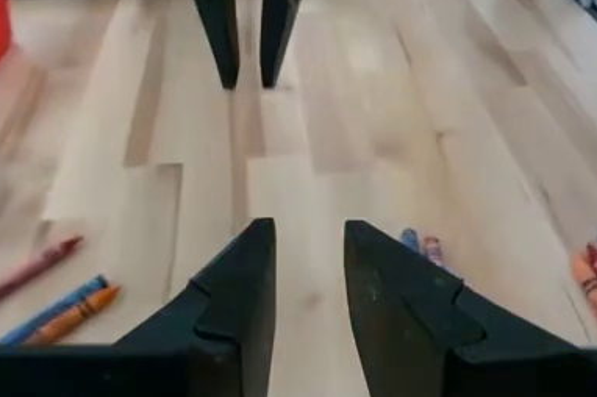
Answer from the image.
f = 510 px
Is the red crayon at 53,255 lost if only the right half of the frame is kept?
yes
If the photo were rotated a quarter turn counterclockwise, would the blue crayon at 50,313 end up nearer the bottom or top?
bottom
